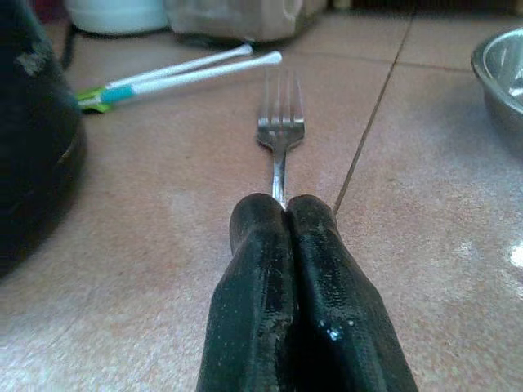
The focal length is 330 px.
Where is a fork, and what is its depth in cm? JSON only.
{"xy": [280, 120], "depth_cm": 17.3}
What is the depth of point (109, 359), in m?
0.093
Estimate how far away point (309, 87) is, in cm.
20.7
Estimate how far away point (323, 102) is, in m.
0.191
